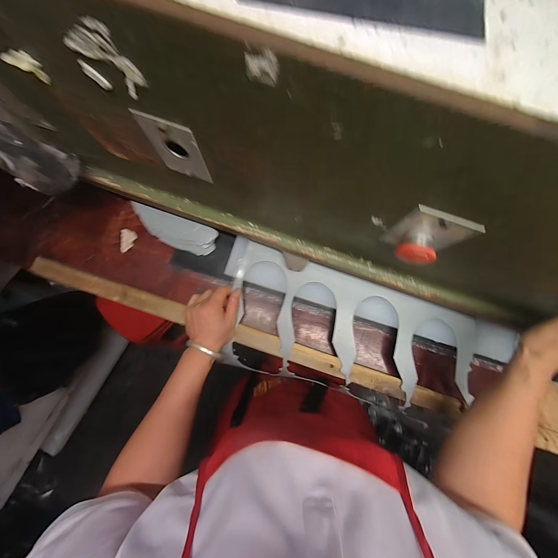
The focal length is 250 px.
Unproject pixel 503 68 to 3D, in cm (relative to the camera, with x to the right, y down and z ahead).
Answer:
(12.7, -11.8, 13.9)

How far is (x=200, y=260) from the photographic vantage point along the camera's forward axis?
1.557 feet

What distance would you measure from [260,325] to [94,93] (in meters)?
0.373

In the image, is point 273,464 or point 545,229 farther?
point 545,229

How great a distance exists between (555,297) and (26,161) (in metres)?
0.778

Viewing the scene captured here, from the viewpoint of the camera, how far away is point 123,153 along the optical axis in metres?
0.326

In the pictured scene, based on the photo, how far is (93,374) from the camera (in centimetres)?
111.3

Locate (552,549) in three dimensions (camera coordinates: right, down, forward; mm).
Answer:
(927, 918, 834)

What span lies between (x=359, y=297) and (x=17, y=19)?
0.475m

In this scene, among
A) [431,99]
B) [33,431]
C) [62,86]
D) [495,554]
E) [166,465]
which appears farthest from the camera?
[33,431]

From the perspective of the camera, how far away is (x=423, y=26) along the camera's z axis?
0.140 meters

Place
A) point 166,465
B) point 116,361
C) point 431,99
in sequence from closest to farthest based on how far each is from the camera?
point 431,99 → point 166,465 → point 116,361

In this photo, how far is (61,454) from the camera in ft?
3.854

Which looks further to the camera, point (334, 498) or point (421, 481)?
point (421, 481)

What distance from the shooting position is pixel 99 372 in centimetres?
114.4

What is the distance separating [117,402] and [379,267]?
153.4 centimetres

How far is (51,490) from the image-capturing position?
3.707ft

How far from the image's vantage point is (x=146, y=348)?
1.368 metres

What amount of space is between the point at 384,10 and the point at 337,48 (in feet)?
0.116

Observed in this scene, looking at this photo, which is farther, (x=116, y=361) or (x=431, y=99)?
(x=116, y=361)

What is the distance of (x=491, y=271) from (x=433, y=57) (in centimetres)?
45.3

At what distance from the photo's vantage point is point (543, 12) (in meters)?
0.144

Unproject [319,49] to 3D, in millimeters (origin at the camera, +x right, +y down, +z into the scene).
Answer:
(23, -130, 139)
